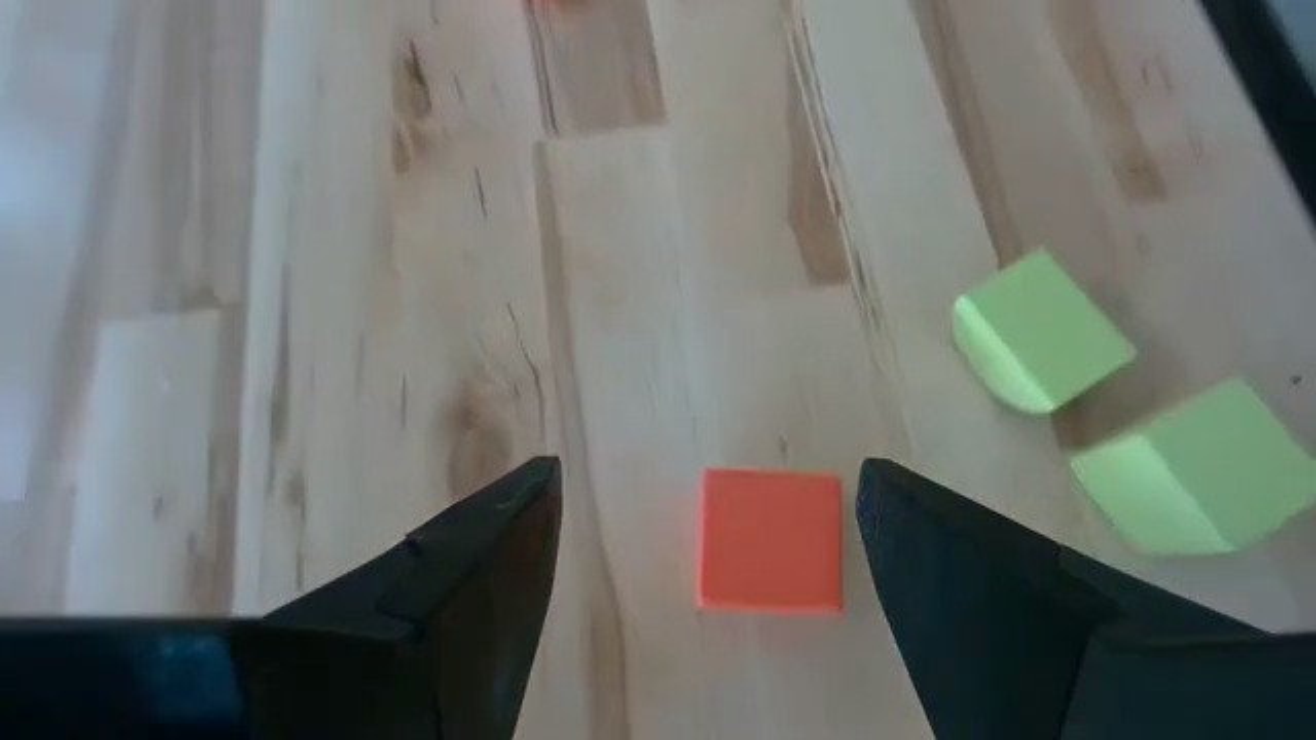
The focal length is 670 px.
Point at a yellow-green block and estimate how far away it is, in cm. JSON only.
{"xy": [1039, 340], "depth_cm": 16.5}
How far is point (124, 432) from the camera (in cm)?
18.4
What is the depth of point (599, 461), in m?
0.177
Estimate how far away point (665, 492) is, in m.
0.174
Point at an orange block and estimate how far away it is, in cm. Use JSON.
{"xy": [770, 535], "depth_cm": 14.0}
